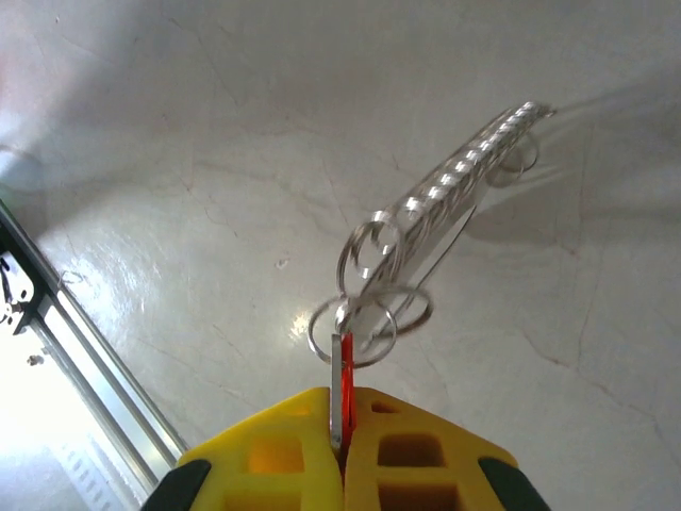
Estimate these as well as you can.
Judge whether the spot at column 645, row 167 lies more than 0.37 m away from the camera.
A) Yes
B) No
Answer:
B
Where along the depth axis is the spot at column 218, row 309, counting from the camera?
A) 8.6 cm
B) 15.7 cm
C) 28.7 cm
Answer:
C
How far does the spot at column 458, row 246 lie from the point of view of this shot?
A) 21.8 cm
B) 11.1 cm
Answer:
A
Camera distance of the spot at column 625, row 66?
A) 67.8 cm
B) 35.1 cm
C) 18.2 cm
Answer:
C
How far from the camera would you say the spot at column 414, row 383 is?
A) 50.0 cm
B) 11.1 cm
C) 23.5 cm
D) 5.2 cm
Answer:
C
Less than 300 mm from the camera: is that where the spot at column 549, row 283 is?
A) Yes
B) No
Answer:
A
